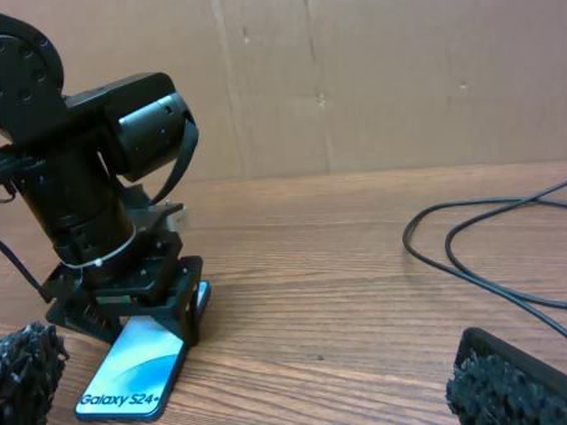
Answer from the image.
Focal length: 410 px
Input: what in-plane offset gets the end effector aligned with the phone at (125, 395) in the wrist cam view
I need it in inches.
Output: 4.2 in to the left, 7.9 in down
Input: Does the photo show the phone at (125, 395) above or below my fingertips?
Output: below
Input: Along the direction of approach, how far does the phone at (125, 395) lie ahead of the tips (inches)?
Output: 5.9 in
